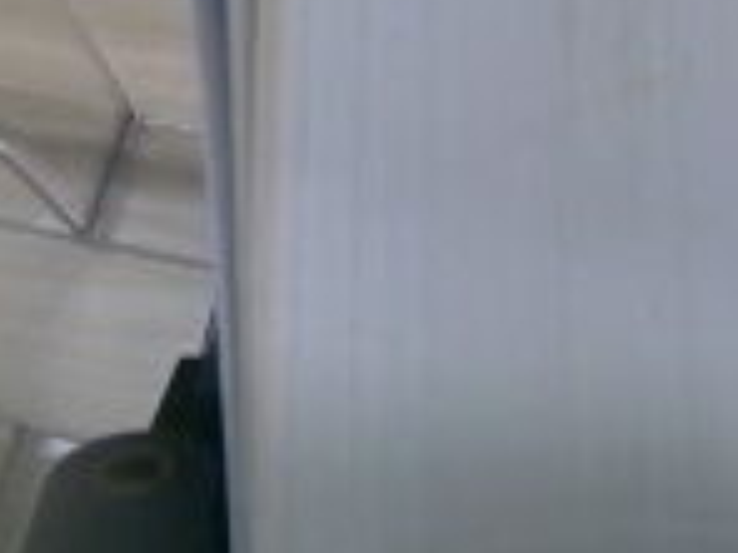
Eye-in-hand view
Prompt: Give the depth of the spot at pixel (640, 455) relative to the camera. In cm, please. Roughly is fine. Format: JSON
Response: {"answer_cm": 6}

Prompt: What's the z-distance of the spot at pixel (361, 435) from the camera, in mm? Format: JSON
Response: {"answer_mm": 66}

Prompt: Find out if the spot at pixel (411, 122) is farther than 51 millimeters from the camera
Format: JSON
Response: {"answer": true}

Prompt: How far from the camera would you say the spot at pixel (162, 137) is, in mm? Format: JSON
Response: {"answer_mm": 325}

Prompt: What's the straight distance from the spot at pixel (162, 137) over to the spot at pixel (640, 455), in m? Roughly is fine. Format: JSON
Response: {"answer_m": 0.28}

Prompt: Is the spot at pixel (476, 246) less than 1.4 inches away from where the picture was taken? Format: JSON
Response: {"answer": false}

